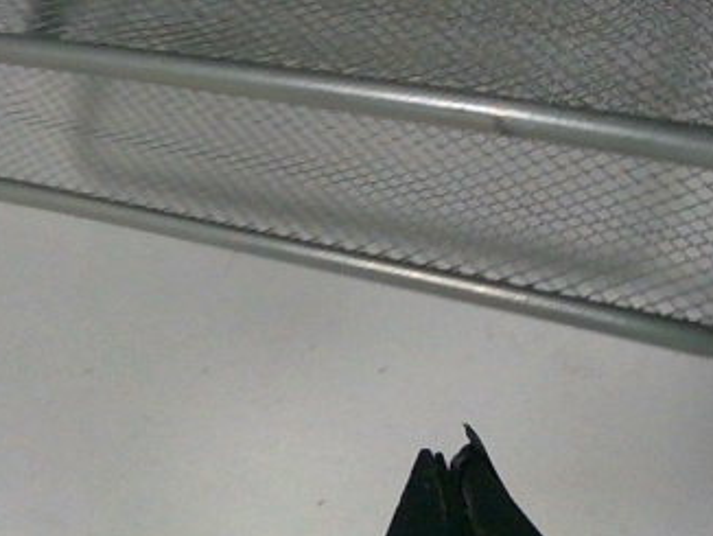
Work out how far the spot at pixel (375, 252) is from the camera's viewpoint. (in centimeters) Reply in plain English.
It's 23.7 cm away.
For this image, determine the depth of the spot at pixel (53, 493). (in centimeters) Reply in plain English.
Its depth is about 24.2 cm.
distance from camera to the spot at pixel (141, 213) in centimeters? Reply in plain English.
Approximately 25.2 cm.
